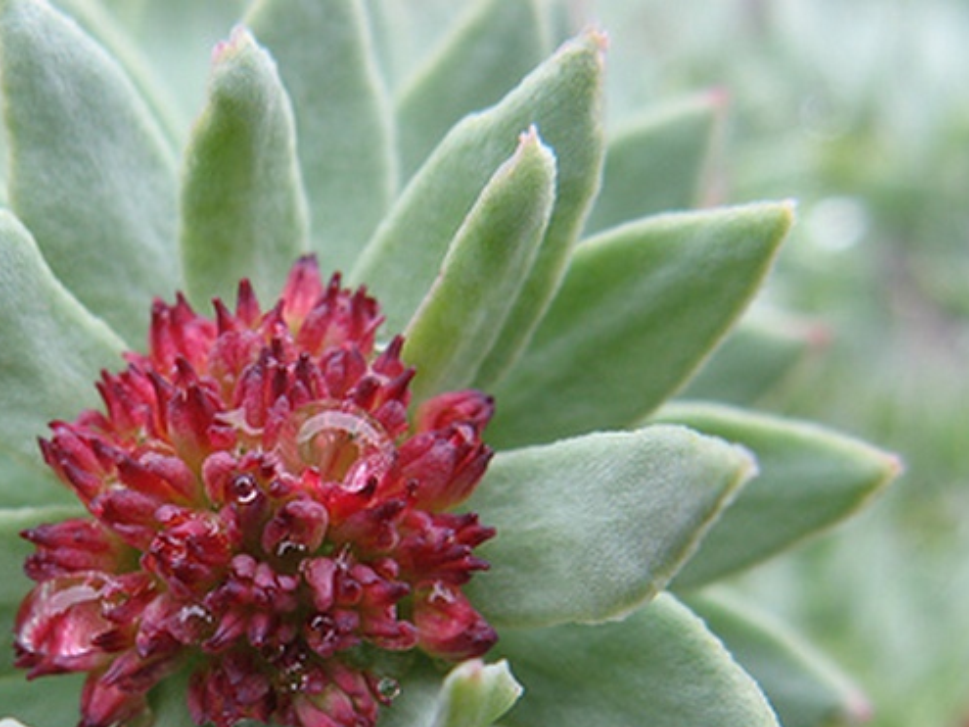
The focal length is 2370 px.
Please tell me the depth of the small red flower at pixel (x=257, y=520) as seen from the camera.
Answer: roughly 8.0cm
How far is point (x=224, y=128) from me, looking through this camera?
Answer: roughly 8.5cm
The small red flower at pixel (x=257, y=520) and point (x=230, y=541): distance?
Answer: roughly 0.1cm
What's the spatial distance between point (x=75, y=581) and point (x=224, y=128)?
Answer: roughly 1.7cm
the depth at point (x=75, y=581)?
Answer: roughly 8.3cm
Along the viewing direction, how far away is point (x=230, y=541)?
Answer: roughly 8.0cm
